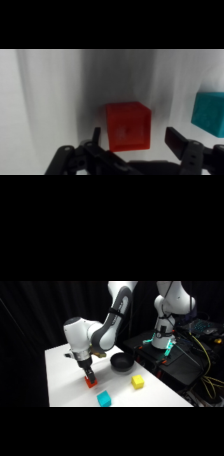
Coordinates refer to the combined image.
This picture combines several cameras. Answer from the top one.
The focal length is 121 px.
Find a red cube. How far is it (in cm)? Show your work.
Location: (128, 126)
Opposite edges: (106, 127), (151, 124)
Size in the image = sqrt((151 - 106)^2 + (127 - 124)^2) = 45 px
Real size: about 5.7 cm
Depth = focal length * real size / size in the image = 121 * 5.7 / 45 = 15.3 cm
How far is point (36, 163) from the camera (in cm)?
21.6
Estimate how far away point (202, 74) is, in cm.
19.5
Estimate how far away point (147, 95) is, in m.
0.197
